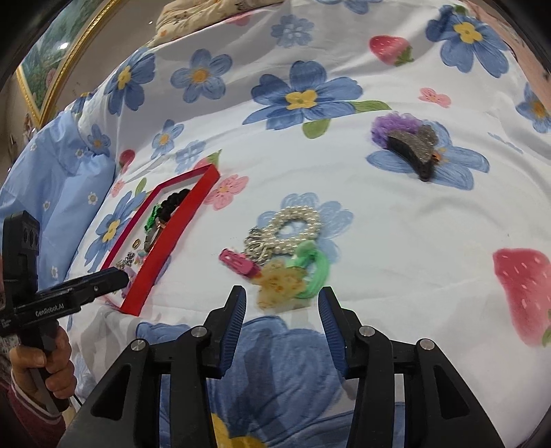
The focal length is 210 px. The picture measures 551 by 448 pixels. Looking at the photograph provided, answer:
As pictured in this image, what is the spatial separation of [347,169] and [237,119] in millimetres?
363

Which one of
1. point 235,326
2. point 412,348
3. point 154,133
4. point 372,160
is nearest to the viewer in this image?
point 412,348

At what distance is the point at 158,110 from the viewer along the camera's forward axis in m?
0.494

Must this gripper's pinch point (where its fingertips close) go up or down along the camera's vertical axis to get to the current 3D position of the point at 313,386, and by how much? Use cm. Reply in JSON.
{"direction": "down", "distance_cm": 5.5}

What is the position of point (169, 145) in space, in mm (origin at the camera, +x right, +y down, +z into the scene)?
(-328, -270, 530)

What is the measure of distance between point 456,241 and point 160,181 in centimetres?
60.7

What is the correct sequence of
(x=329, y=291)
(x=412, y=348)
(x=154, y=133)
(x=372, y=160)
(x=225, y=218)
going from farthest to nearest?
(x=154, y=133) > (x=225, y=218) > (x=372, y=160) > (x=329, y=291) > (x=412, y=348)

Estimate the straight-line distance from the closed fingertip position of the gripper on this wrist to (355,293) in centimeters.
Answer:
6.3

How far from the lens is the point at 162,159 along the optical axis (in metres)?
0.525

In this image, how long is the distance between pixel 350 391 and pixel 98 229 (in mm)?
750

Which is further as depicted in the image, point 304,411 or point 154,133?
point 154,133

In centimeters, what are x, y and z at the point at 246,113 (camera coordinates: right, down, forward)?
(-8.3, -30.8, 46.8)

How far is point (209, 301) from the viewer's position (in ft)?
0.651

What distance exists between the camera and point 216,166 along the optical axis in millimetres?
385

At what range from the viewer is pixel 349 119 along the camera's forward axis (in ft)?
1.050

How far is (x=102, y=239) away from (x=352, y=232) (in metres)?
0.630

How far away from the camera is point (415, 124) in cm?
21.7

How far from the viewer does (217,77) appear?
17.09 inches

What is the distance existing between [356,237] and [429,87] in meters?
0.450

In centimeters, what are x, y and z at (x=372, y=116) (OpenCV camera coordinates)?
(16.4, -21.1, 30.6)

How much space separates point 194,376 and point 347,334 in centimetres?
6.0

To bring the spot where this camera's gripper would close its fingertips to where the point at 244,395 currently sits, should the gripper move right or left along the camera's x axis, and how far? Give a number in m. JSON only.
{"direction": "left", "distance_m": 0.025}

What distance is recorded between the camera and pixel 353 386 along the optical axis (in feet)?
0.321

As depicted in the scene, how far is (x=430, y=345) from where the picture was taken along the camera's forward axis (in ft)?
0.203

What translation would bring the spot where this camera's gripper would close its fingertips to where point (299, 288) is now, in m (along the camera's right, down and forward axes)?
(0.013, 0.002, 0.022)

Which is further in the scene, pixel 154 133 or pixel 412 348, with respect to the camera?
pixel 154 133

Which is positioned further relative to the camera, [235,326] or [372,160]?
[372,160]
